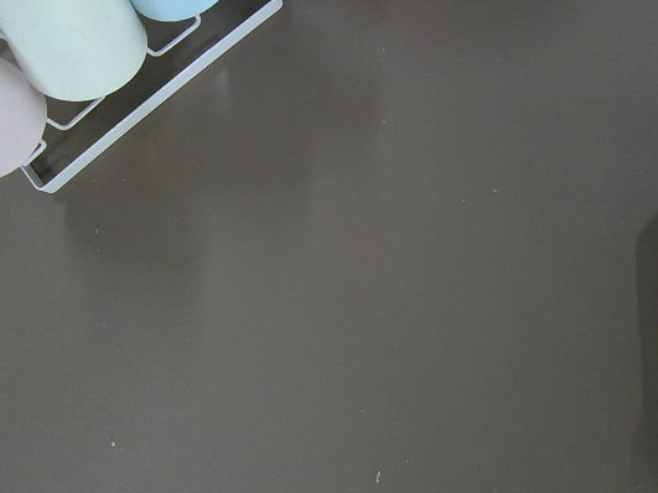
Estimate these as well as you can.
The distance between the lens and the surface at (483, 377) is 0.379 metres.
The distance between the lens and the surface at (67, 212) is 0.429 metres.
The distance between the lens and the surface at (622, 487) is 0.362 metres.
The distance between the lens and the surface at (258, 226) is 0.409 metres.
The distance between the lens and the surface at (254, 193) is 0.412 metres.
